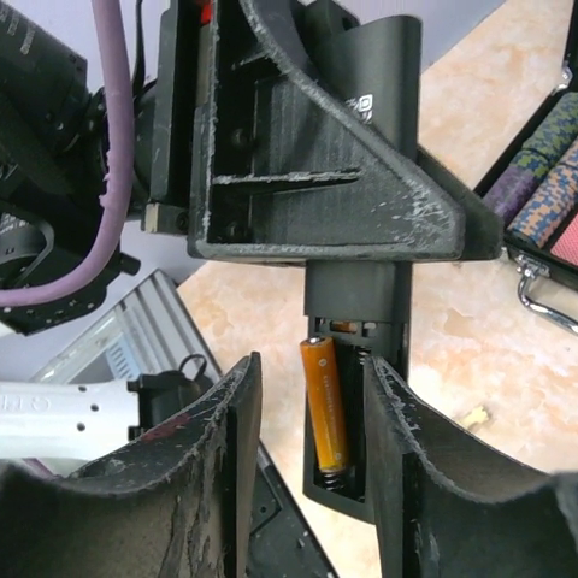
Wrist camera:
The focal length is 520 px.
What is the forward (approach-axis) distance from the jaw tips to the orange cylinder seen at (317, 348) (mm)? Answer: approx. 6 millimetres
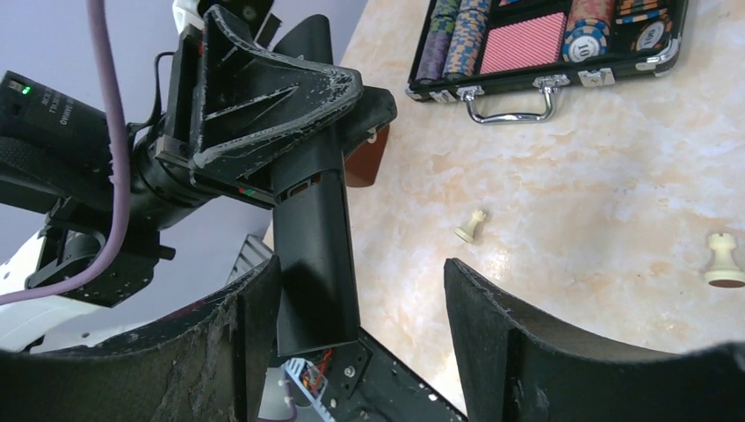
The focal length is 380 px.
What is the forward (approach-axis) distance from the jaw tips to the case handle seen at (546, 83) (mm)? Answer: approx. 273 millimetres
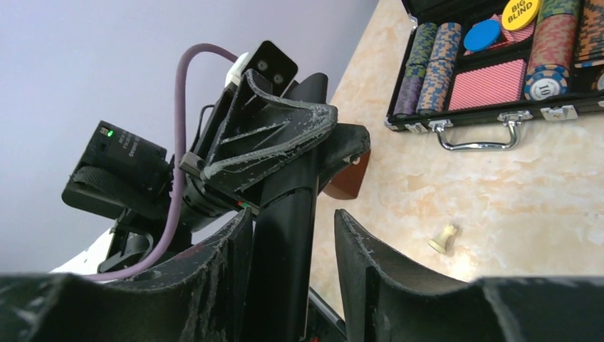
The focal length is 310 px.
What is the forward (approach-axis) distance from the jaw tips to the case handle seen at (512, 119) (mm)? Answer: approx. 204 millimetres
